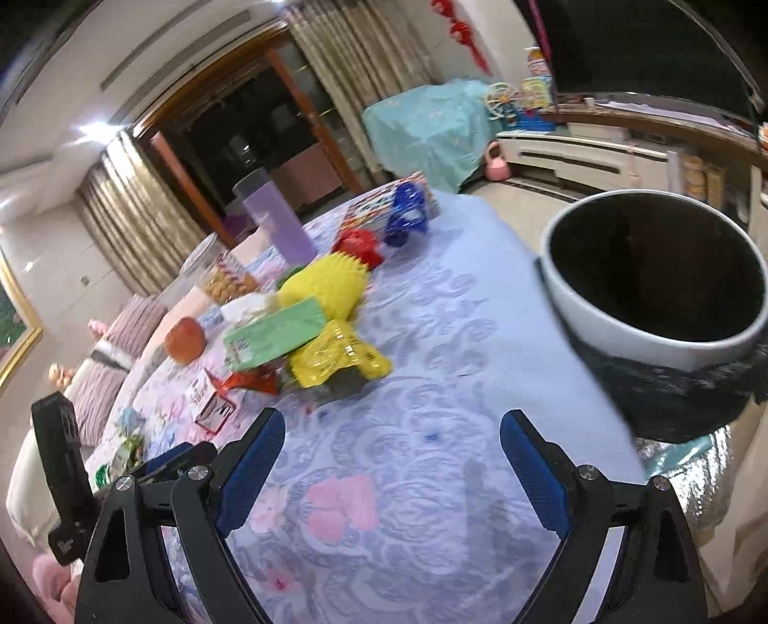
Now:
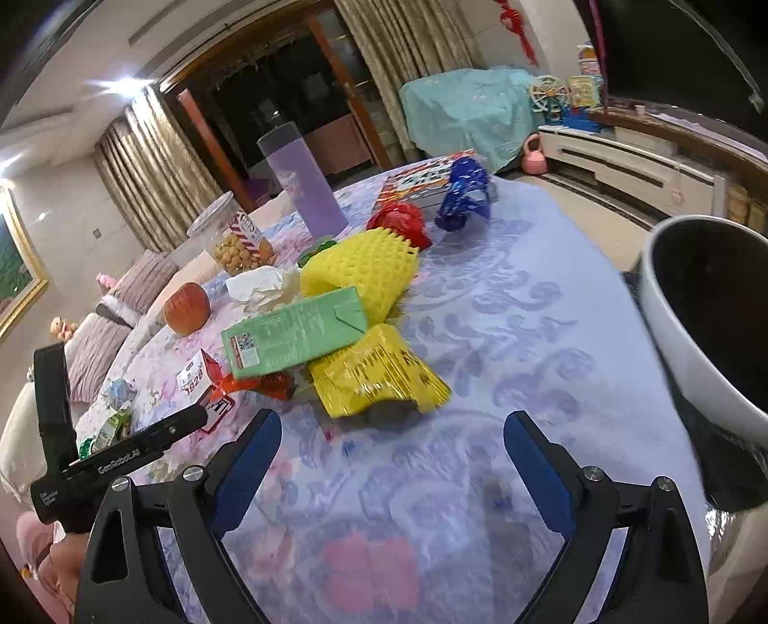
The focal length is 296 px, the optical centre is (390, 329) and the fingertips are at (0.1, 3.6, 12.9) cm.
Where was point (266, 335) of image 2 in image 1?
[255, 338]
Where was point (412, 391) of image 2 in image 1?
[358, 361]
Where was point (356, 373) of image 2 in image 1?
[321, 355]
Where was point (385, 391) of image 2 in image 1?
[340, 363]
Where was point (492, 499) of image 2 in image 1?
[424, 434]
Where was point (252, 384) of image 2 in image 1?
[249, 381]
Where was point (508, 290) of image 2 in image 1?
[436, 286]
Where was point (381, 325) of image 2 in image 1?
[336, 320]
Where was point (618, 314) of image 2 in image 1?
[519, 288]
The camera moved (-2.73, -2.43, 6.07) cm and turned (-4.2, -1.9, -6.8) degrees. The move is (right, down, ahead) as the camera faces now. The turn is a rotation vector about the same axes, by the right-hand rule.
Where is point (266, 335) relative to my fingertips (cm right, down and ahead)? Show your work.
Match in image 1: (255, 338)
Lens distortion: small
With the camera's turn undone = (255, 338) rotated by (4.2, 1.9, 6.8) degrees = (268, 301)
Shift in y = 301 - 335 = -34 px
Pixels from centre = 301 - 329 = -28 px
Depth = (focal length * move down - pixels from centre * move ahead) / shift = (296 * (-2.43) - (-28) * 6.07) / (-34) = (-719.28 - (-169.96)) / (-34) = -549.32 / (-34) = 16.2 cm
Right of the camera ≈ -7.2 cm
Down from the camera ≈ 0.3 cm
Offset = (right, down, depth) - fingertips = (-7.2, 0.3, 16.2) - (0.1, 3.6, 12.9) = (-7.3, -3.3, 3.3) cm
If I closed now, would that point be between the fingertips? no
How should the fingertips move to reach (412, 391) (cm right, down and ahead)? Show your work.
Match in image 1: (358, 361)
Lens distortion: small
With the camera's turn undone = (358, 361) rotated by (4.2, 1.9, 6.8) degrees = (366, 336)
Shift in y = 336 - 391 = -55 px
Pixels from centre = 336 - 329 = 7 px
Depth = (focal length * move down - pixels from centre * move ahead) / shift = (296 * (-2.43) - 7 * 6.07) / (-55) = (-719.28 - 42.49) / (-55) = -761.77 / (-55) = 13.9 cm
Right of the camera = (x - centre x) * depth / focal length = (412 - 390) * 13.9 / 296 = 1.0 cm
Down from the camera = (y - centre y) * depth / focal length = (391 - 329) * 13.9 / 296 = 2.9 cm
Offset = (right, down, depth) - fingertips = (1.0, 2.9, 13.9) - (0.1, 3.6, 12.9) = (0.9, -0.7, 1.0) cm
If I closed now, would that point be between the fingertips? maybe
